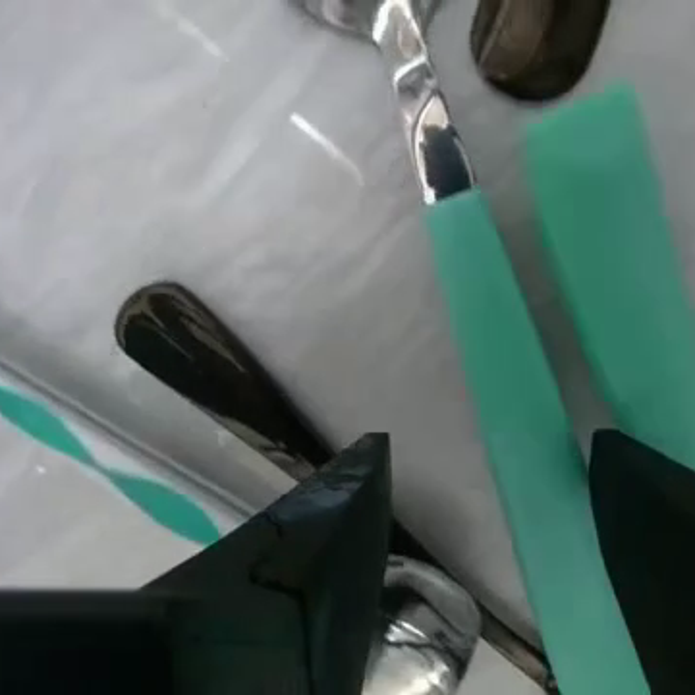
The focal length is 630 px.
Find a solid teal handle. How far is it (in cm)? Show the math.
Position in the image: (506, 417)
Opposite edges: (489, 463), (572, 438)
Size in the image = √((572 - 489)² + (463 - 438)²) = 87 px
Physical size ≈ 1.5 cm
Distance = focal length · physical size / size in the image = 630 · 1.5 / 87 = 10.9 cm
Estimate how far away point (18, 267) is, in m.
0.113
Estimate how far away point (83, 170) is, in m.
0.109
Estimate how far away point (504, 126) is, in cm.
10.5
